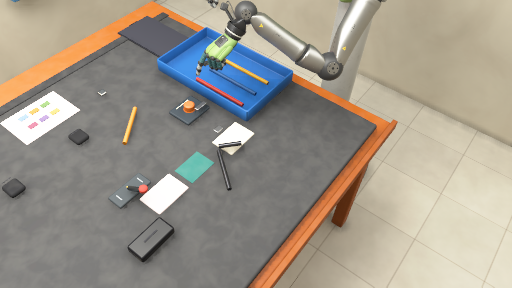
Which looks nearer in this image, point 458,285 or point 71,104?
point 71,104

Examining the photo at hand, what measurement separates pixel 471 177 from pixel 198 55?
1.663m

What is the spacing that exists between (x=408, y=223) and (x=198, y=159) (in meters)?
1.274

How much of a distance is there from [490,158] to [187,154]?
1.908m

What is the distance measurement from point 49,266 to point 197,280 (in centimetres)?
41.2

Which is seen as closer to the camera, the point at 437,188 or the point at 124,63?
the point at 124,63

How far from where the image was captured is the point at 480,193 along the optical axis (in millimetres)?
2362

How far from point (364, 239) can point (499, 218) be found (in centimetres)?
74.5

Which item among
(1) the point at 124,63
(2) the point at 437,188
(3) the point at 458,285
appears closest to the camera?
(1) the point at 124,63

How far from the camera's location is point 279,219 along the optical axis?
133.6 cm

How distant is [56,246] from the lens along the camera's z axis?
1244 mm

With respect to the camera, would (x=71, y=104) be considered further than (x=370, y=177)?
No

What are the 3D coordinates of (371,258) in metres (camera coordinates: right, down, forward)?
(0.552, 0.547, 2.080)

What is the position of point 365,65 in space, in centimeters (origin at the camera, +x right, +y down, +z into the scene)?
(73.0, -52.3, 290.1)

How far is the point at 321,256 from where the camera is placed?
2075 mm

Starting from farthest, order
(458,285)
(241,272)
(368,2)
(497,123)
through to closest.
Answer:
(497,123) > (458,285) > (368,2) > (241,272)

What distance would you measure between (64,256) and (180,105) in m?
0.655

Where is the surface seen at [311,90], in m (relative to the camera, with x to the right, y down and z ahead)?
(0.225, -0.217, 1.767)

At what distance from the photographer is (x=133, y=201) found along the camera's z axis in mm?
1354

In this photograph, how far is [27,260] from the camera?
1212 mm

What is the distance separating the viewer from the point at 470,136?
2638mm

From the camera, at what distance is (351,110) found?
1.702 metres

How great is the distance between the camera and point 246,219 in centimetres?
133.1
